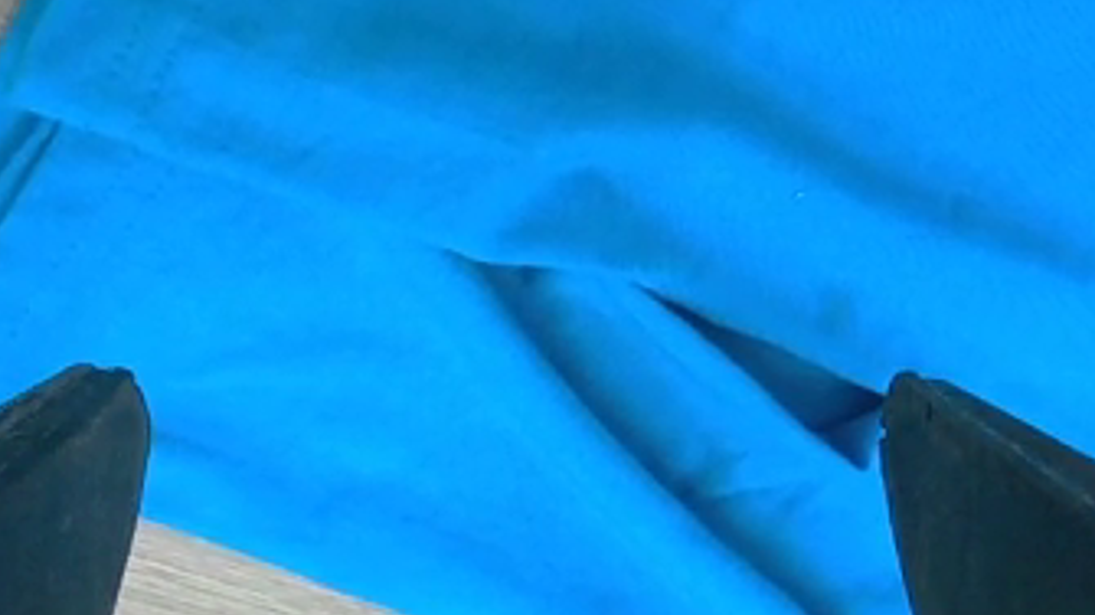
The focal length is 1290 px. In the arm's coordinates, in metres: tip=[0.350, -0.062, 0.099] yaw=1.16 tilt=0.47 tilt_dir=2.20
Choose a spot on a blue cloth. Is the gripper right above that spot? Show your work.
Blue cloth: pixel (576, 47)
Where the gripper would land: (412, 174)
Offset right in the image ~ 0.030 m
Offset up in the image ~ 0.015 m
Image right, in the arm's axes = (cos(yaw), sin(yaw)) = (cos(1.16), sin(1.16)) = (0.399, 0.917)
Image up, in the arm's axes = (-sin(yaw), cos(yaw)) = (-0.917, 0.399)
Move = offset right * image right + offset up * image up = 0.030 * (0.399, 0.917) + 0.015 * (-0.917, 0.399) = (-0.002, 0.033) m
Target = tip + move = (0.350, -0.062) + (-0.002, 0.033) = (0.348, -0.029) m
Length of the move = sqrt((-0.002)**2 + 0.033**2) = 0.033 m
Lined up (within 0.02 m)? 0.033 >= 0.02, so no
